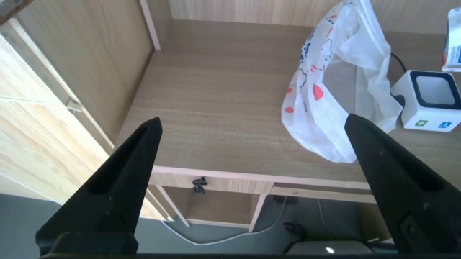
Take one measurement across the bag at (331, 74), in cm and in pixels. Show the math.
Physical span ~ 19.4 cm
Opposite edges: (298, 63), (390, 94)
Apparent span = sqrt((390 - 298)**2 + (94 - 63)**2) = 97 px
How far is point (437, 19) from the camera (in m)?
0.626
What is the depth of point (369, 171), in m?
0.107
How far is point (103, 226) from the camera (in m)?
0.075
